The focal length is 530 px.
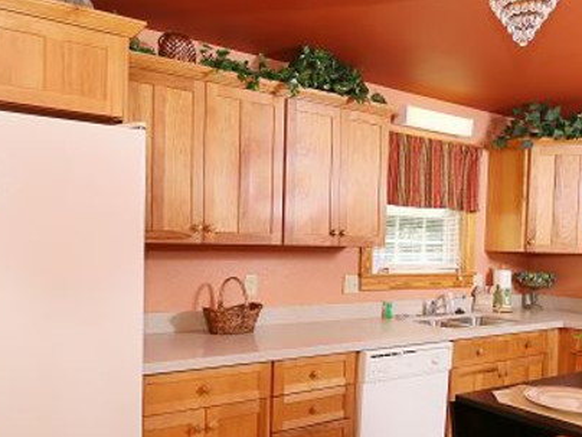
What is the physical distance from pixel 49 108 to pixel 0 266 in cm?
59

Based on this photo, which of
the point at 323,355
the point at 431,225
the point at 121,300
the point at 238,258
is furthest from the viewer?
the point at 431,225

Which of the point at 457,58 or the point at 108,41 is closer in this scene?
the point at 108,41

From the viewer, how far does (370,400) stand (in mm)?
2670

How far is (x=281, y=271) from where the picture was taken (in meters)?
3.17

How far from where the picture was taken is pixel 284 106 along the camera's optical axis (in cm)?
280

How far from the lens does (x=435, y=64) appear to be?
3.22 m

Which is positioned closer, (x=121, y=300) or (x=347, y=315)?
(x=121, y=300)

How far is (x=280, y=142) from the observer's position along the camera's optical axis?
279 centimetres

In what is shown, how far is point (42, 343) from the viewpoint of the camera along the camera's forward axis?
1.67 meters

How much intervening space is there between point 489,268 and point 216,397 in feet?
9.45

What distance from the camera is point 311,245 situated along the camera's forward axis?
297 cm

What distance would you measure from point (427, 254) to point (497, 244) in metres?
0.62

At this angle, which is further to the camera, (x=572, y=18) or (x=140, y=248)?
(x=572, y=18)

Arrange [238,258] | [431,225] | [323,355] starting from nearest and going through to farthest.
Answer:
[323,355], [238,258], [431,225]

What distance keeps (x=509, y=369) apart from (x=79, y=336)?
9.01 ft

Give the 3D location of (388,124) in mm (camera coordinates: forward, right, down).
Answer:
(3196, 577, -550)

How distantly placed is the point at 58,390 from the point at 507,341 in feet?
9.00

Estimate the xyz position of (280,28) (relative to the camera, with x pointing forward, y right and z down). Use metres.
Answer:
(2.70, -0.06, -0.94)

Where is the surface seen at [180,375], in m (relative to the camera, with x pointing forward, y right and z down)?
(2.13, -0.45, 0.65)

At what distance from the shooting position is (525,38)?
2.10 meters

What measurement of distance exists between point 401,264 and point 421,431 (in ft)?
4.17

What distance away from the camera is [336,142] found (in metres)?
2.98
